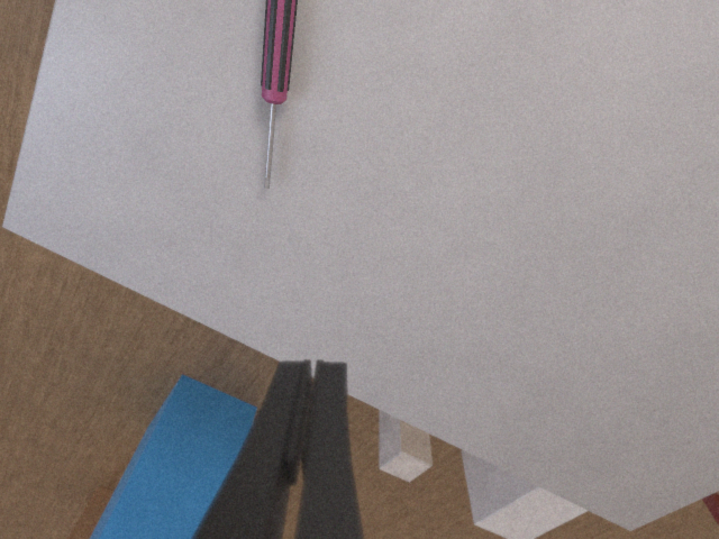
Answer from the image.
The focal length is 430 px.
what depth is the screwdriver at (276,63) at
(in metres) roughly 0.297 m
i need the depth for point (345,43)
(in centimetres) roughly 30.6 cm
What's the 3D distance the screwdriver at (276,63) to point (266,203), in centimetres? roughly 11.9 cm
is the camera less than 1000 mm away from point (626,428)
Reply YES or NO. YES
